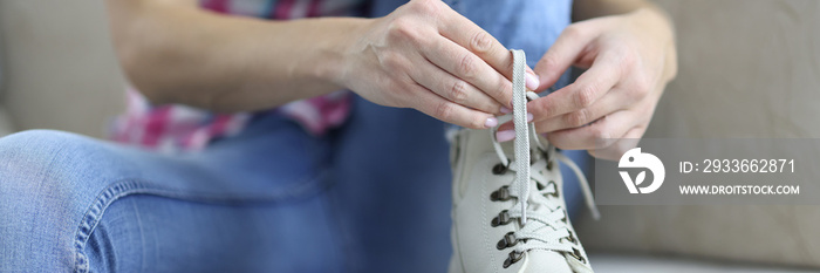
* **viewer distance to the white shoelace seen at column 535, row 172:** 616 millimeters
